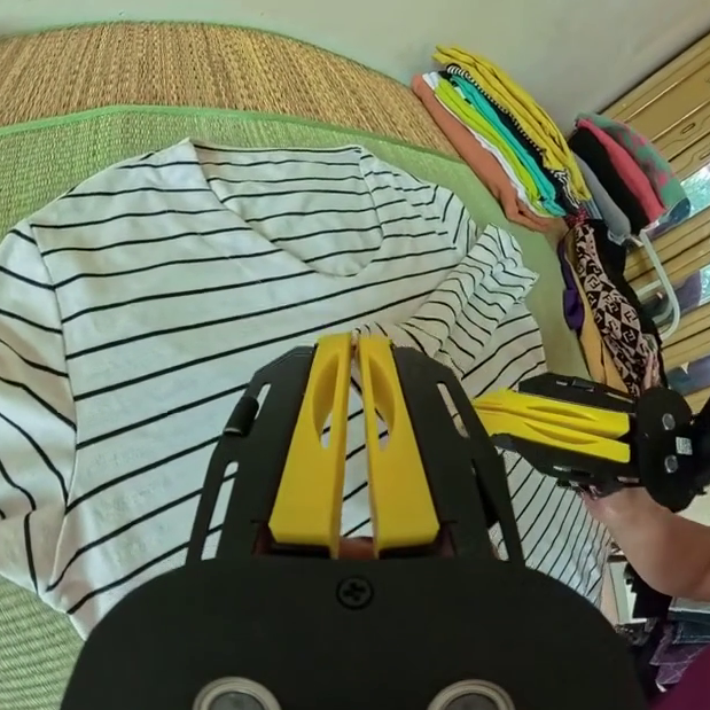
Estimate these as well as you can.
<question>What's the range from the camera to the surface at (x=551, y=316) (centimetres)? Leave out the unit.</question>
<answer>49.1</answer>
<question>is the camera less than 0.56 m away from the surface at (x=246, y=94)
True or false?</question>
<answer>True</answer>
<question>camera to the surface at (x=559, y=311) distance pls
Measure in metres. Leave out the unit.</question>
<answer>0.522</answer>
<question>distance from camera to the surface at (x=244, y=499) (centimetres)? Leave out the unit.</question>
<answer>6.7</answer>
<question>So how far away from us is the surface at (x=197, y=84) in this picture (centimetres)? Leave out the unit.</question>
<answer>24.6</answer>
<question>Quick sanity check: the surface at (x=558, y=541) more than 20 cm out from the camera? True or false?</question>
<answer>True</answer>
